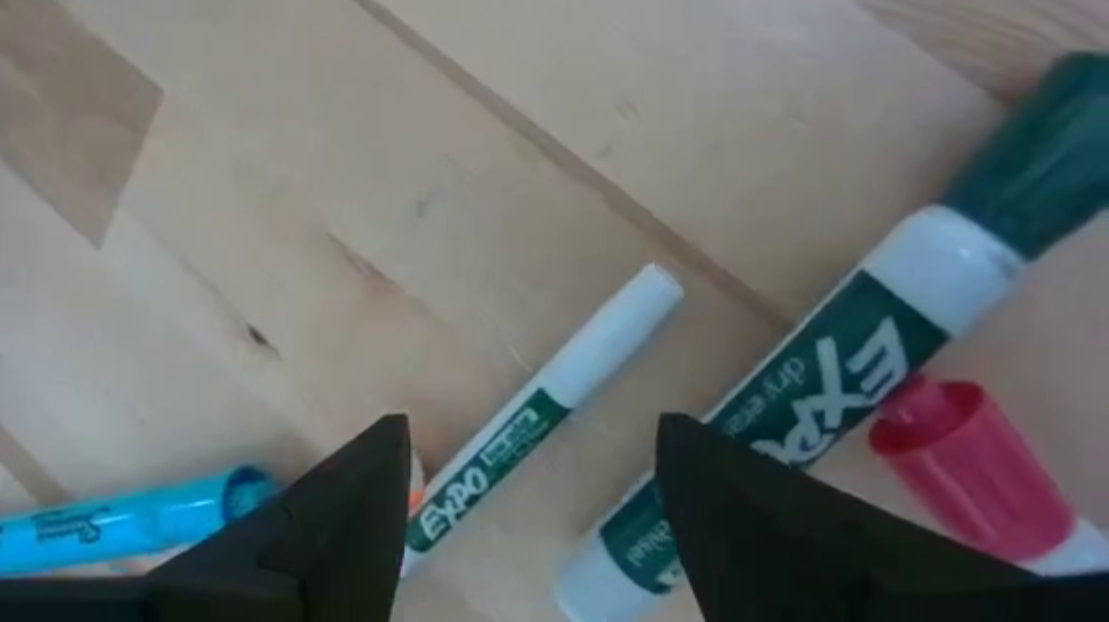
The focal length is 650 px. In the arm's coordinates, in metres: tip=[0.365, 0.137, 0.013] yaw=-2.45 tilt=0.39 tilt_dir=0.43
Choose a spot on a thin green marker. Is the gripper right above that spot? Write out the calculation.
Thin green marker: at (559, 405)
Spot straight below the gripper: (554, 405)
Gap right in the picture ~ 0.001 m
Gap up in the picture ~ 0.000 m
Picture right, in the arm's axes = (cos(yaw), sin(yaw)) = (cos(-2.45), sin(-2.45)) = (-0.770, -0.638)
Picture up, in the arm's axes = (-sin(yaw), cos(yaw)) = (0.638, -0.770)
Move = gap right * picture right + gap up * picture up = 0.001 * (-0.770, -0.638) + 0.000 * (0.638, -0.770) = (-0.001, -0.001) m
Target = tip + move = (0.365, 0.137) + (-0.001, -0.001) = (0.364, 0.136) m
Length of the move = sqrt((-0.001)**2 + (-0.001)**2) = 0.001 m
Lined up (within 0.02 m)? 0.001 < 0.02, so yes
